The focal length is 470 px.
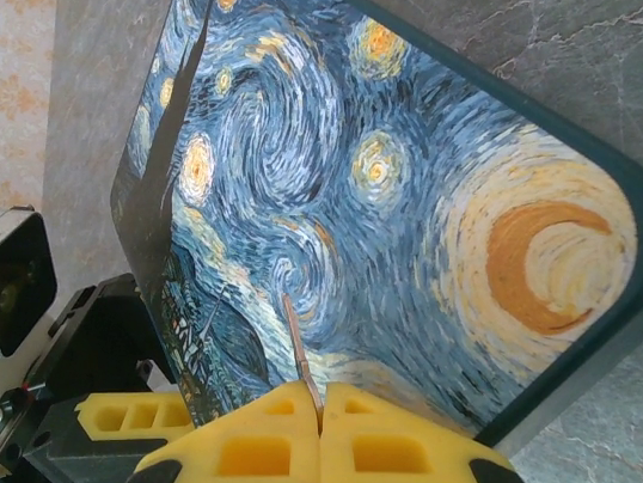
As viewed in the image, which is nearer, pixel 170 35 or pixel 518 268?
pixel 518 268

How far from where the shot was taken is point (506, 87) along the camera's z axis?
7.6 cm

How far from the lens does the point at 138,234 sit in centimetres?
18.3

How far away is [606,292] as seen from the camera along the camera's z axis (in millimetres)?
63

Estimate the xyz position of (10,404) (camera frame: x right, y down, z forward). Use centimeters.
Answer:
(-11.9, 6.2, 17.8)

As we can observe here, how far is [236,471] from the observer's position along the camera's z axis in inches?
2.91

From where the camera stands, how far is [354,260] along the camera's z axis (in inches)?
3.86

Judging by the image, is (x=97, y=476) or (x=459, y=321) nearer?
(x=459, y=321)

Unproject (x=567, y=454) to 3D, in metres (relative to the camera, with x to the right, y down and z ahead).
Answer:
(0.072, 0.062, 0.137)

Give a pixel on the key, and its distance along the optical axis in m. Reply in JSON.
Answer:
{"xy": [298, 349], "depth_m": 0.109}

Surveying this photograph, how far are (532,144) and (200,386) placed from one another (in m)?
0.118

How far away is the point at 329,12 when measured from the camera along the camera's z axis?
0.106 m

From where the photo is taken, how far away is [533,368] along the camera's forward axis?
2.77 inches

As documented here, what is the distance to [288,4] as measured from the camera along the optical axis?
11.7 centimetres

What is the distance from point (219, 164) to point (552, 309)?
10.2cm

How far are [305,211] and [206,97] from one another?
0.062 metres

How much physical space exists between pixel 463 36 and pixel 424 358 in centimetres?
12.8
